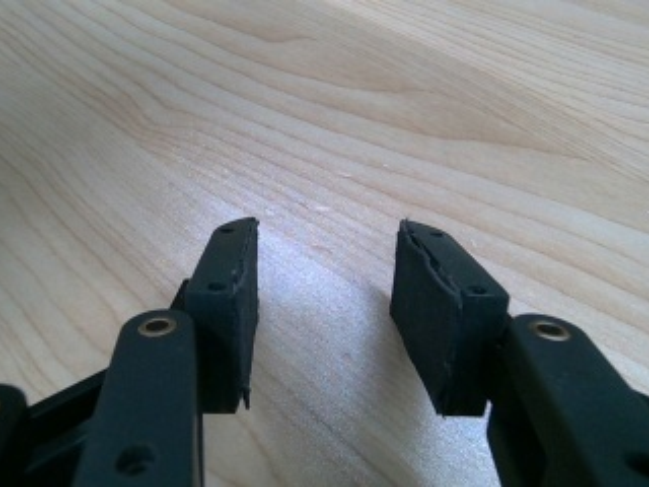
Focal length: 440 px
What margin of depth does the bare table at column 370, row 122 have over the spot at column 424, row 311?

approx. 2.7 inches

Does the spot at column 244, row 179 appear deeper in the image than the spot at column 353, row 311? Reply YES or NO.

YES

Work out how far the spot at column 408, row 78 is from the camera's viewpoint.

approx. 6.5 inches

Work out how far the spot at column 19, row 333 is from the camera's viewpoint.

approx. 3.9 inches

